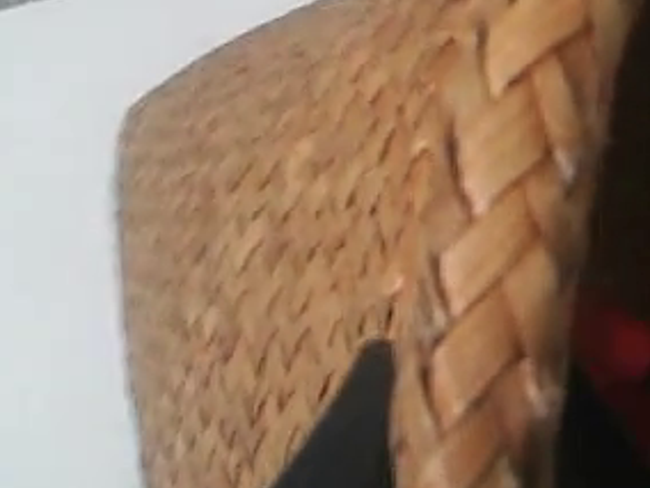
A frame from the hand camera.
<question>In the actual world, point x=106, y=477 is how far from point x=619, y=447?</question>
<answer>0.433 m.</answer>
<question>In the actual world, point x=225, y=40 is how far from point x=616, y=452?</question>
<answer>0.625 m.</answer>
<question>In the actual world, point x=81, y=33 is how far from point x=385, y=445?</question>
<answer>0.631 m.</answer>
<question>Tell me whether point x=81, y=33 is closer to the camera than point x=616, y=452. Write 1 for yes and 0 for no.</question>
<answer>0</answer>
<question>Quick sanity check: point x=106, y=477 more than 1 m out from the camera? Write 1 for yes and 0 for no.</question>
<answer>0</answer>
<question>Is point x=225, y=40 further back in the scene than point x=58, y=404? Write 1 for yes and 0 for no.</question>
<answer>1</answer>
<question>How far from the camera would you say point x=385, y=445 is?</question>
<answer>0.095 m.</answer>
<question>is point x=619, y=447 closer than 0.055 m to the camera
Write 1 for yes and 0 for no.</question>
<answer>0</answer>
